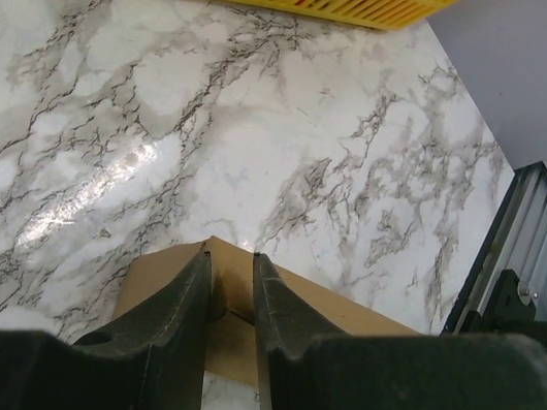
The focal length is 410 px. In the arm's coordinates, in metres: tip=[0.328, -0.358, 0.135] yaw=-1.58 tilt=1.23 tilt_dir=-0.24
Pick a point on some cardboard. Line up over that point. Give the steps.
Cardboard: pixel (230, 350)
Spot straight below the gripper: (134, 290)
Offset right in the image ≈ 0.010 m
Offset up in the image ≈ -0.032 m
Image right, in the arm's axes = (cos(yaw), sin(yaw)) = (cos(-1.58), sin(-1.58)) = (-0.009, -1.000)
Image up, in the arm's axes = (-sin(yaw), cos(yaw)) = (1.000, -0.009)
Move = offset right · image right + offset up · image up = 0.010 · (-0.009, -1.000) + (-0.032) · (1.000, -0.009) = (-0.032, -0.010) m
Target = tip + move = (0.328, -0.358) + (-0.032, -0.010) = (0.296, -0.368) m
Distance to move = √((-0.032)² + (-0.010)²) = 0.034 m
Lined up already (within 0.02 m)? 0.034 ≥ 0.02, so no
